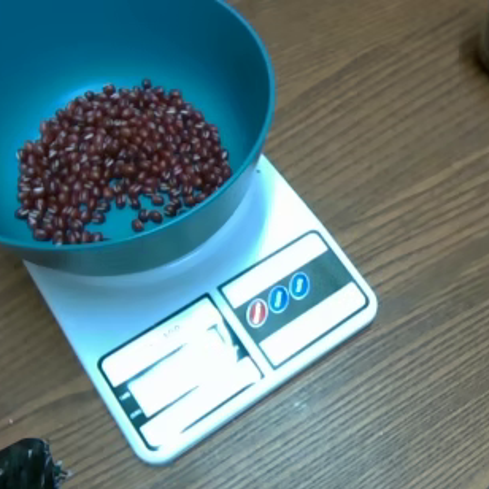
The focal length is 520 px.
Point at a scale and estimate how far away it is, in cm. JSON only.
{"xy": [196, 332], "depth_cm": 27.4}
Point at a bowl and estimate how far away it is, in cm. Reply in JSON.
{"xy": [26, 53], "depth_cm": 27.9}
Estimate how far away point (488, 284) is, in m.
0.319
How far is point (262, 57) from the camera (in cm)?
24.9
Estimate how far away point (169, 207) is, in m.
0.281
